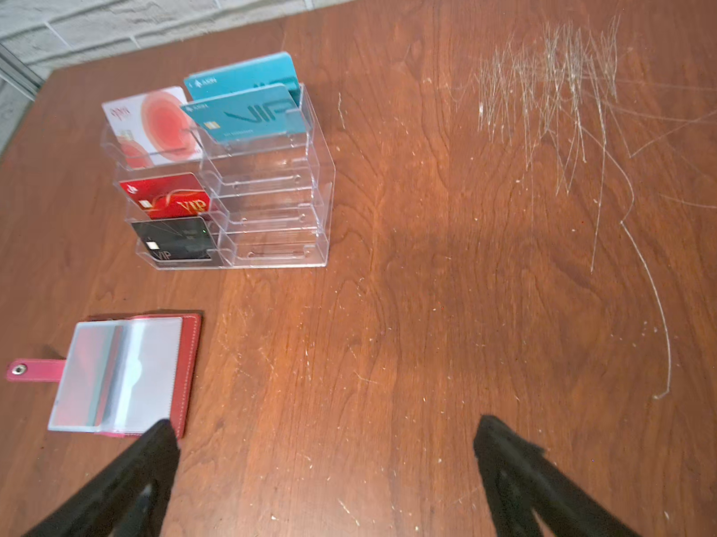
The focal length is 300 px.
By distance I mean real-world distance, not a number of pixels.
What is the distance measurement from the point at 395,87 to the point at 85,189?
43.8 centimetres

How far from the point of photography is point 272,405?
0.815ft

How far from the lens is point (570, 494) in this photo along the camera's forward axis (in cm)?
7.0

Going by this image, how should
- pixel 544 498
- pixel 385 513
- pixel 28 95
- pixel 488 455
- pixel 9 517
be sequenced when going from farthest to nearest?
pixel 28 95
pixel 9 517
pixel 385 513
pixel 488 455
pixel 544 498

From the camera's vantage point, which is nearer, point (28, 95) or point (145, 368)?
point (145, 368)

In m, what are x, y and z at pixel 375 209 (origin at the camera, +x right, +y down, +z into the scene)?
(0.014, -0.053, 0.292)

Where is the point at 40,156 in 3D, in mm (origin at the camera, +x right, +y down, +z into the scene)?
(-523, -172, 437)

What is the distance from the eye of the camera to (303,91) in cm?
22.5

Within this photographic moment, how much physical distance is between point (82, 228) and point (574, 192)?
0.548 metres

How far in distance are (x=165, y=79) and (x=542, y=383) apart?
58.7cm

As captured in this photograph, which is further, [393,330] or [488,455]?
[393,330]

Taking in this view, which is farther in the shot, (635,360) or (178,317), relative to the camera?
(178,317)

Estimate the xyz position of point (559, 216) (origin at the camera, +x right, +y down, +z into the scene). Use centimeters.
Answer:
(15.8, -3.9, 26.0)

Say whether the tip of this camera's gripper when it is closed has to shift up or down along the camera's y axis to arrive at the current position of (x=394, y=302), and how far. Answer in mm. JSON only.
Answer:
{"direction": "up", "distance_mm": 22}

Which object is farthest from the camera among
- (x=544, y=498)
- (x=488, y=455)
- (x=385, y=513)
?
(x=385, y=513)

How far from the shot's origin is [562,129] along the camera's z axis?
0.935 ft

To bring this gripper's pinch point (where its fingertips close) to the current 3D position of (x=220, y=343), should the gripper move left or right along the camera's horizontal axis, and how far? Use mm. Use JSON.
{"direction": "left", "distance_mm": 119}

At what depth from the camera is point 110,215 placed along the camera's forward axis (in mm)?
359

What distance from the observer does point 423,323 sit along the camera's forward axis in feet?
0.822

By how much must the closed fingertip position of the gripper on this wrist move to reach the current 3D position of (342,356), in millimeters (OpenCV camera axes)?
(-3, 20, 158)

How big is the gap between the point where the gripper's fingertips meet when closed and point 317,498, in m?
0.169

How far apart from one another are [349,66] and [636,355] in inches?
14.61

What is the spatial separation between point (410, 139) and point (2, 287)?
1.819 feet

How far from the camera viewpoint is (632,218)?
0.251 meters

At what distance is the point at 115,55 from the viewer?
0.492 m

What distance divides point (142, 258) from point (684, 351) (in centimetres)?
46.8

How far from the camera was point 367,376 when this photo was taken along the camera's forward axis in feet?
0.802
